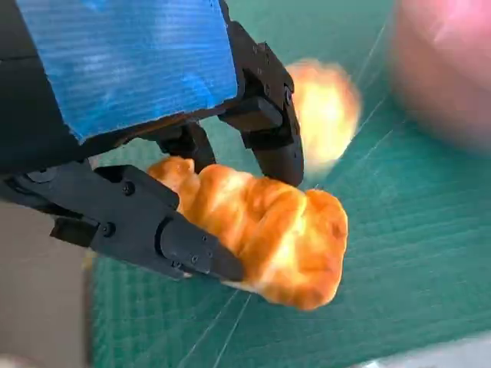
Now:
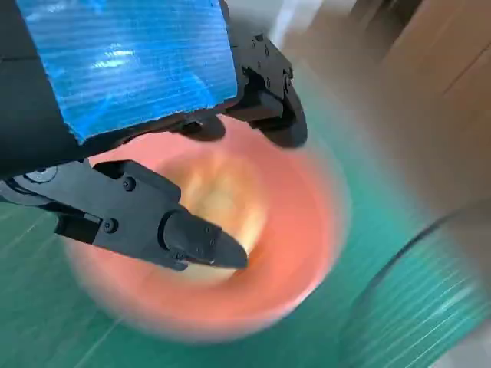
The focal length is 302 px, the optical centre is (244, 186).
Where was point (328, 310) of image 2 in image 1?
out of view
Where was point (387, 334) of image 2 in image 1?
out of view
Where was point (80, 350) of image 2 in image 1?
[365, 156]
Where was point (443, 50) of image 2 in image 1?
out of view
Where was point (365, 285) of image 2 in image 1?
out of view
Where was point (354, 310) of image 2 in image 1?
out of view
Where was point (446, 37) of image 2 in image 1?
out of view
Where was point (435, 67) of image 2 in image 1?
out of view
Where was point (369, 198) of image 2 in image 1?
out of view
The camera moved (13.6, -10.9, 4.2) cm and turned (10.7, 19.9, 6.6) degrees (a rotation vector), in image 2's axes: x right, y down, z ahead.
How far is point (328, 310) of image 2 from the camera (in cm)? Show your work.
Match in image 1: out of view, so can't triangulate
Depth ≈ 30.7 cm
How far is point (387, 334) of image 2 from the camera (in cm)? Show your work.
Match in image 1: out of view, so can't triangulate
Depth ≈ 30.7 cm
